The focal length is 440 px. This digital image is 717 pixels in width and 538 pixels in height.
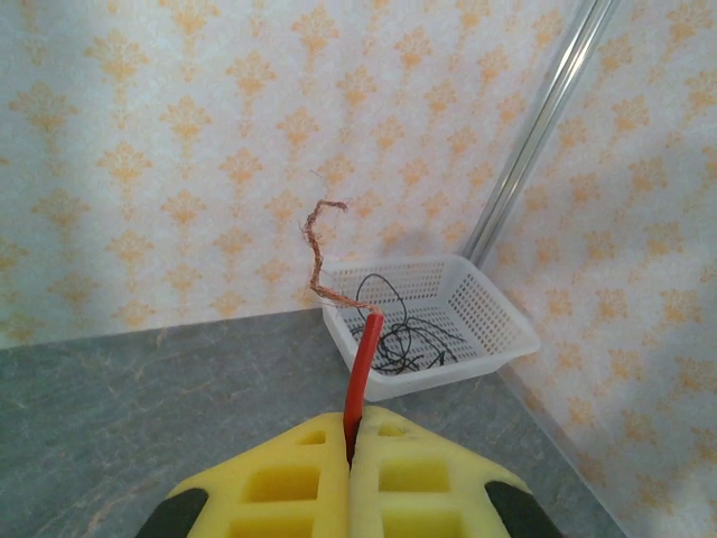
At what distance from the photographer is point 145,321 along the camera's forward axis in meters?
0.688

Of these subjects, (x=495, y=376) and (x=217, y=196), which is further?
(x=495, y=376)

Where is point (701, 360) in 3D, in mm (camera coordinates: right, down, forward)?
(462, 119, 578)

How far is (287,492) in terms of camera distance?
73 mm

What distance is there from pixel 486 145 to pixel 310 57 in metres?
0.356

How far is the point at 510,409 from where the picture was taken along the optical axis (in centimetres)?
75.4

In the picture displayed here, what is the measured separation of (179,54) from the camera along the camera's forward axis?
47.9 centimetres

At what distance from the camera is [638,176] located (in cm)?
62.8

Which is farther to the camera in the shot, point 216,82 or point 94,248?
point 94,248

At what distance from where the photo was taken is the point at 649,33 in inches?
23.60

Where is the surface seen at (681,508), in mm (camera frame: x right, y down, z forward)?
(461, 334, 614)

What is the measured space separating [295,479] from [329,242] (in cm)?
68.4

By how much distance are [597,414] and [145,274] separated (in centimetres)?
74.2

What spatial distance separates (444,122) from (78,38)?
486 millimetres

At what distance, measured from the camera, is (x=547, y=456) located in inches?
27.33

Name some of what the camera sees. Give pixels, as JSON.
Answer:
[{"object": "thin red cable", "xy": [362, 370]}]

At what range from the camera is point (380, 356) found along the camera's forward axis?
75.8cm

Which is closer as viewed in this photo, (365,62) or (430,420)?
(365,62)
